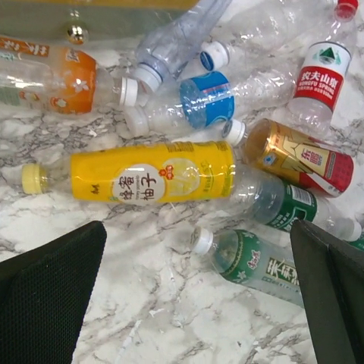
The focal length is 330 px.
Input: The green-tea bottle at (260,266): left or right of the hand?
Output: right
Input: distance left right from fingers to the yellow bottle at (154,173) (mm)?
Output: 51 mm left
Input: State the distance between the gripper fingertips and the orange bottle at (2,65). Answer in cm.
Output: 25.3 cm
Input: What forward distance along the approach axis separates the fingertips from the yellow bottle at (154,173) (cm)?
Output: 14.4 cm
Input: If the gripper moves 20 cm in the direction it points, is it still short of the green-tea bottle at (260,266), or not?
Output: no
